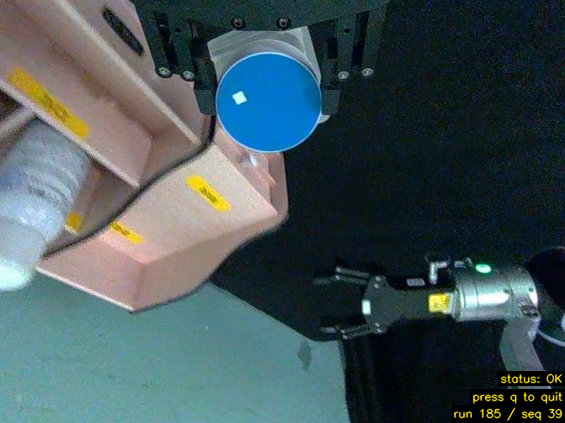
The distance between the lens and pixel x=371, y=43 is 12.2 centimetres.
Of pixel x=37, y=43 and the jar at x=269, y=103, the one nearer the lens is the jar at x=269, y=103.
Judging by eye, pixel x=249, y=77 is 14.3 centimetres from the camera.
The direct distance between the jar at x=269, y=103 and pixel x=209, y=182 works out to 15.6 centimetres.
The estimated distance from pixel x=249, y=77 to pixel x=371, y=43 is 5.0 centimetres.
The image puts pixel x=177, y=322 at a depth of 51.0 centimetres.
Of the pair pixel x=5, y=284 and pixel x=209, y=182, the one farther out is pixel x=209, y=182.
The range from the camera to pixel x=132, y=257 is 37.5 centimetres.
